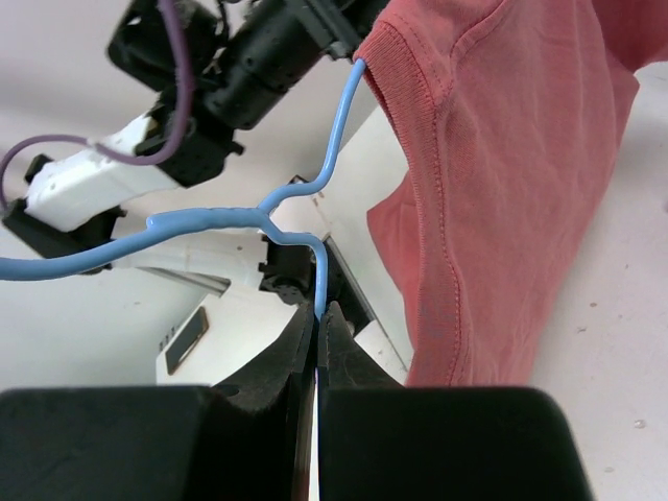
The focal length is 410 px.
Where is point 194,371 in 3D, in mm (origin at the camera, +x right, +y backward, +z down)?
(-308, -895, 256)

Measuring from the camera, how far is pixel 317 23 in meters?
0.256

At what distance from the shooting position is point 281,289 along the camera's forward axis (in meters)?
0.575

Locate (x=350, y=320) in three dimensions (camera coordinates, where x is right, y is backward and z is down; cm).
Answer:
(2.1, -61.3, 10.0)

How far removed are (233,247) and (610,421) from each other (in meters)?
0.445

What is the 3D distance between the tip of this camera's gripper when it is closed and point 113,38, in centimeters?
25.4

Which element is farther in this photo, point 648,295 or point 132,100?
point 132,100

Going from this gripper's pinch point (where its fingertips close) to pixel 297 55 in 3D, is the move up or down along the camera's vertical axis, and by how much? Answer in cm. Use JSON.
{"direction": "up", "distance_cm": 15.6}

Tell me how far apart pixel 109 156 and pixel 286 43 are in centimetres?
20.5

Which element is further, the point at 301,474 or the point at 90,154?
the point at 90,154

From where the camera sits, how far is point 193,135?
1.097 ft

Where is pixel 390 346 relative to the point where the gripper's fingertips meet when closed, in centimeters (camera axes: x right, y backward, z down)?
(7.8, -39.9, 10.3)

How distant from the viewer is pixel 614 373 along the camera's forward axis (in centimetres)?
36.3

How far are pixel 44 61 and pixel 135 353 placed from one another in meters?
0.735

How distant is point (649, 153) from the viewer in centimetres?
40.9

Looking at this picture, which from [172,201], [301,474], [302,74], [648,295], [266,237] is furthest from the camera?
[172,201]

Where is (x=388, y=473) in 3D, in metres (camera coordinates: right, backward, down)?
(0.004, -0.029, 0.016)

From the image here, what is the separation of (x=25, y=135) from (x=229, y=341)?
19.56 inches

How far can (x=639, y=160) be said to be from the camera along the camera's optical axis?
0.413 m

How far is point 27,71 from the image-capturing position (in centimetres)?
58.3

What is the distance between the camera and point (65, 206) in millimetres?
425

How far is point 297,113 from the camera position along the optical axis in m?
0.794

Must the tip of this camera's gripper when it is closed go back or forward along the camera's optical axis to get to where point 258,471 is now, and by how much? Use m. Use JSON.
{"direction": "back", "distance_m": 0.098}

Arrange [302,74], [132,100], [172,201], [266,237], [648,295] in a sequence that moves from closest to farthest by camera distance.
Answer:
[302,74]
[648,295]
[266,237]
[132,100]
[172,201]

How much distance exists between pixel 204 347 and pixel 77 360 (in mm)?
385

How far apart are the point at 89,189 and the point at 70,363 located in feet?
2.693

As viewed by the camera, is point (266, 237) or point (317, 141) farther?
point (317, 141)
